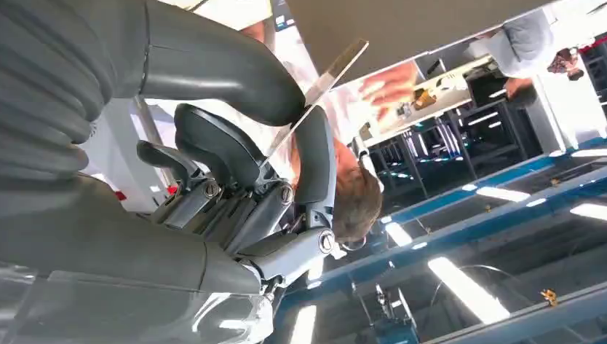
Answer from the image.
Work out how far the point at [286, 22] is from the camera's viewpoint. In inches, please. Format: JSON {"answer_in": 24.7}
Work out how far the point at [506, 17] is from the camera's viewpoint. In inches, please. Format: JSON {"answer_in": 14.4}
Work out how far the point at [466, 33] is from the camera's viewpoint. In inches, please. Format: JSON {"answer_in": 14.4}
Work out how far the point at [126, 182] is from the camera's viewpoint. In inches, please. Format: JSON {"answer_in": 52.6}
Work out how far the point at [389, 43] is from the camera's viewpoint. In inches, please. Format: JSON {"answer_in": 14.6}
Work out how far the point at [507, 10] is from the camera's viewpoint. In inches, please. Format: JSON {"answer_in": 14.4}
